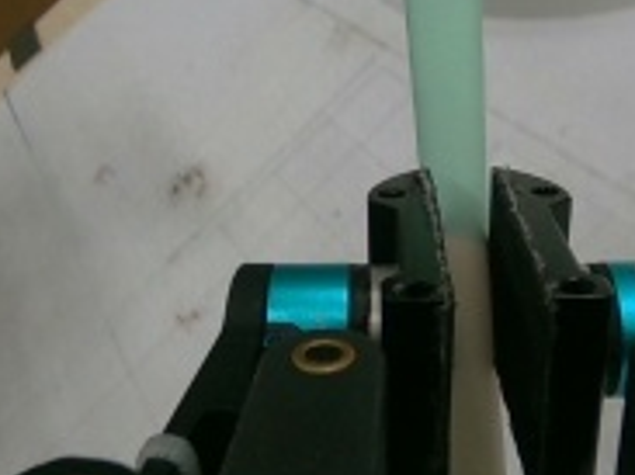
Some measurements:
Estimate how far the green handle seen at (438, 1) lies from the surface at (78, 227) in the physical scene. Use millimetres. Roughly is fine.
approx. 209 mm

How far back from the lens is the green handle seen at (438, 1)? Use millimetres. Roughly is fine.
approx. 110 mm

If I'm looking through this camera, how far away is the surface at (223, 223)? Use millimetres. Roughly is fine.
approx. 241 mm

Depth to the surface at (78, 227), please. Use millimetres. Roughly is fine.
approx. 287 mm

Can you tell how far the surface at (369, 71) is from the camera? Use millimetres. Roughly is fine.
approx. 240 mm

